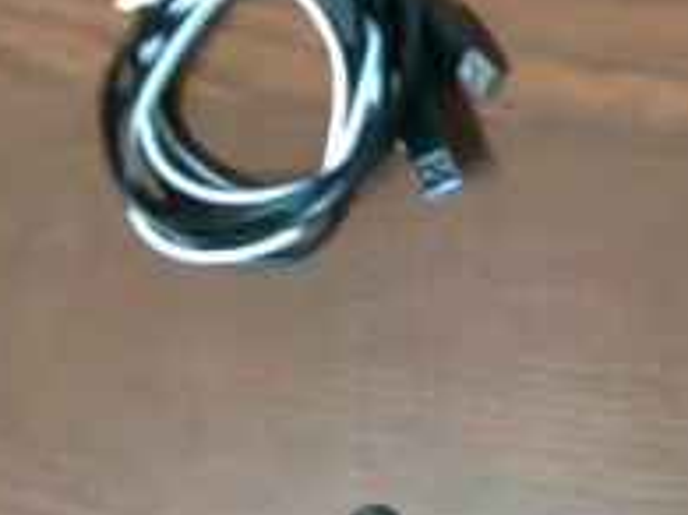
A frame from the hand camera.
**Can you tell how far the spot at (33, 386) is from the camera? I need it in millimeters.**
425 mm

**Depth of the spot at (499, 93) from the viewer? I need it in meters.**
0.391 m

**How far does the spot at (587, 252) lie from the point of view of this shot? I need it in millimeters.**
371 mm

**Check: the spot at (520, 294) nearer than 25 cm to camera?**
no

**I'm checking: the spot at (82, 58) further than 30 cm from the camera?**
yes

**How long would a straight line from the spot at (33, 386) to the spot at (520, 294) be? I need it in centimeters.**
17.3 cm

